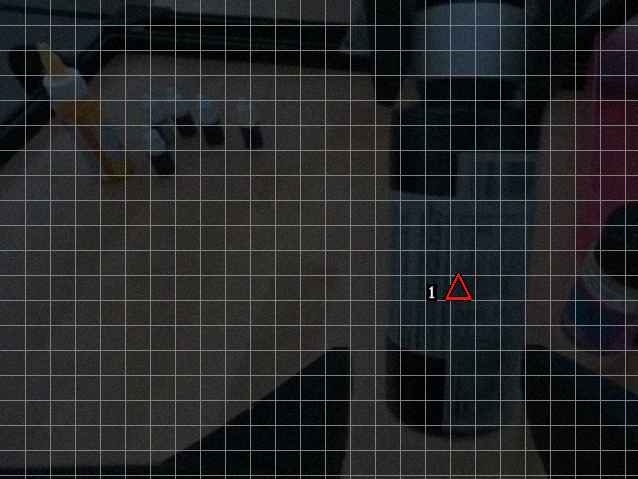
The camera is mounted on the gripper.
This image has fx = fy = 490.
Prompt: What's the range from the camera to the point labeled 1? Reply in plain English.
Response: About 4.1 inches from the camera.

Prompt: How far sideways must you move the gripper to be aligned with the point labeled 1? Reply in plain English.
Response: From here, 0.2 inches to the right.

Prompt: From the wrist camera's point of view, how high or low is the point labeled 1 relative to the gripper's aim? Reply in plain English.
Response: 0.7 inches up in the tool frame.

